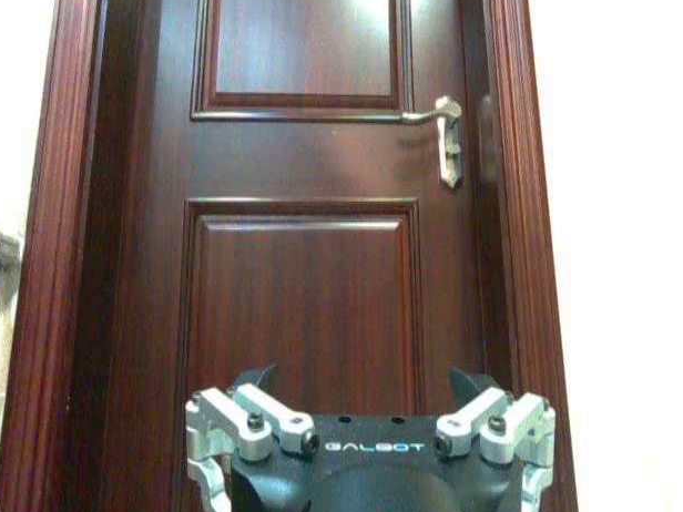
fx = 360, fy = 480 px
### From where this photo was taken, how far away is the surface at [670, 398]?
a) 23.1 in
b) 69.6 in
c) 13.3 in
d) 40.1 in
a) 23.1 in

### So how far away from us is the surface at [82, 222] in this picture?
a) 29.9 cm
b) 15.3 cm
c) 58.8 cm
c) 58.8 cm

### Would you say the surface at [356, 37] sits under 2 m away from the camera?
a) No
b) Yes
b) Yes

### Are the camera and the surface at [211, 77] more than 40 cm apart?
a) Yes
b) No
a) Yes

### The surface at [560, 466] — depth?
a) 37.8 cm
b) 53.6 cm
b) 53.6 cm

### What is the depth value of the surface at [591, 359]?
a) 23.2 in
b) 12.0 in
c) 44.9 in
a) 23.2 in

